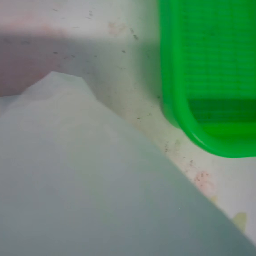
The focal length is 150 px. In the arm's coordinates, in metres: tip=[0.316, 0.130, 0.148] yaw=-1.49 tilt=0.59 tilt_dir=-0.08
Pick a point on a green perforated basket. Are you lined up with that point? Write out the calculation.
Green perforated basket: at (232, 80)
Going straight down, the gripper lands at: (102, 173)
Error right in the image ≈ 0.231 m
Error up in the image ≈ 0.145 m
Image right, in the arm's axes = (cos(yaw), sin(yaw)) = (cos(-1.49), sin(-1.49)) = (0.081, -0.997)
Image up, in the arm's axes = (-sin(yaw), cos(yaw)) = (0.997, 0.081)
Move = error right × image right + error up × image up = 0.231 × (0.081, -0.997) + 0.145 × (0.997, 0.081) = (0.163, -0.219) m
Goal = tip + move = (0.316, 0.130) + (0.163, -0.219) = (0.479, -0.089) m
Length of the move = √(0.163² + (-0.219)²) = 0.273 m
Lined up (within 0.02 m)? 0.273 ≥ 0.02, so no
